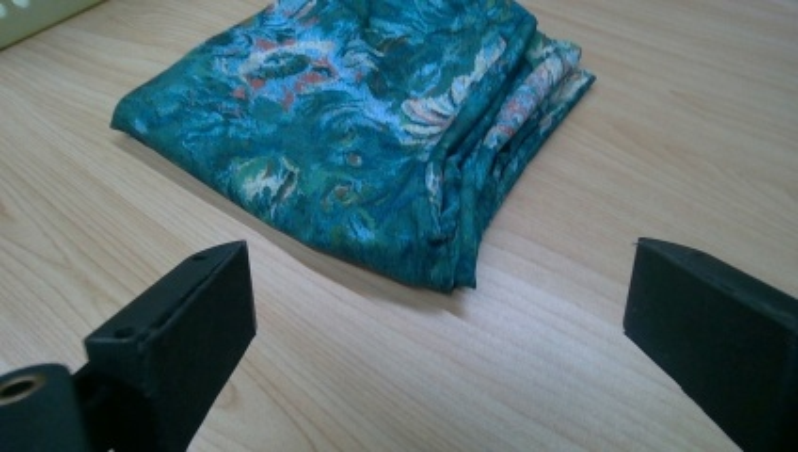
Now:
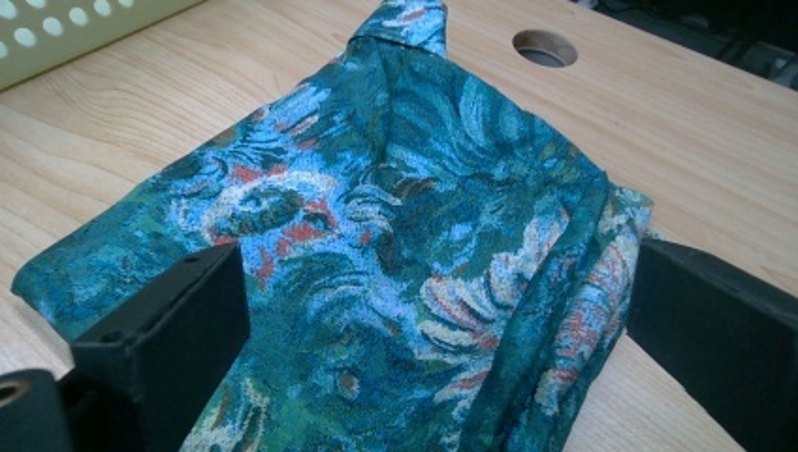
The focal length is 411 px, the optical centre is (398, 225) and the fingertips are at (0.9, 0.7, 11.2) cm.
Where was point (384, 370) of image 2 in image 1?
[378, 150]
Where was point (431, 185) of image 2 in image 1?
[405, 40]
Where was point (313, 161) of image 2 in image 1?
[315, 33]
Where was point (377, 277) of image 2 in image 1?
[369, 101]
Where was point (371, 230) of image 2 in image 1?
[362, 70]
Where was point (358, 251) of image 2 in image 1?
[354, 87]
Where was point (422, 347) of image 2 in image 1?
[405, 137]
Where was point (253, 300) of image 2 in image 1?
[280, 118]
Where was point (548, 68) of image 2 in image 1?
out of view
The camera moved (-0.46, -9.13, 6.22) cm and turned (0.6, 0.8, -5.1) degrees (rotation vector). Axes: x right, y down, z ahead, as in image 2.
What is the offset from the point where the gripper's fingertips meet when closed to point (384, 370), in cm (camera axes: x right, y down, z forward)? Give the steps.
Same point in image 1: (378, 150)
Lens distortion: small
Corrected for the turn = (378, 150) rotated by (-0.6, -0.8, 5.1) degrees = (379, 153)
Shift in y = 153 - 370 = -217 px
Pixels from centre = 153 - 225 = -72 px
Depth = (focal length × move down - pixels from centre × move ahead) / shift = (411 × (-9.13) - (-72) × 6.22) / (-217) = (-3752.43 - (-447.84)) / (-217) = -3304.59 / (-217) = 15.2 cm
Right of the camera = (x - centre x) × depth / focal length = (384 - 398) × 15.2 / 411 = -0.5 cm
Down from the camera = (y - centre y) × depth / focal length = (370 - 225) × 15.2 / 411 = 5.4 cm
From the fingertips = (right, down, depth) - fingertips = (-0.5, 5.4, 15.2) - (0.9, 0.7, 11.2) = (-1.4, 4.7, 4.0) cm
Between the fingers? no
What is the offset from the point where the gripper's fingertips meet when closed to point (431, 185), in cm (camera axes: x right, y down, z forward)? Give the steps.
Same point in image 1: (405, 40)
Lens distortion: small
Corrected for the turn = (405, 40) rotated by (-0.6, -0.8, 5.1) degrees = (415, 46)
Shift in y = 46 - 185 = -139 px
Pixels from centre = 46 - 225 = -179 px
Depth = (focal length × move down - pixels from centre × move ahead) / shift = (411 × (-9.13) - (-179) × 6.22) / (-139) = (-3752.43 - (-1113.38)) / (-139) = -2639.05 / (-139) = 19.0 cm
Right of the camera = (x - centre x) × depth / focal length = (431 - 398) × 19.0 / 411 = 1.5 cm
Down from the camera = (y - centre y) × depth / focal length = (185 - 225) × 19.0 / 411 = -1.8 cm
From the fingertips = (right, down, depth) - fingertips = (1.5, -1.8, 19.0) - (0.9, 0.7, 11.2) = (0.6, -2.5, 7.8) cm
Between the fingers? no
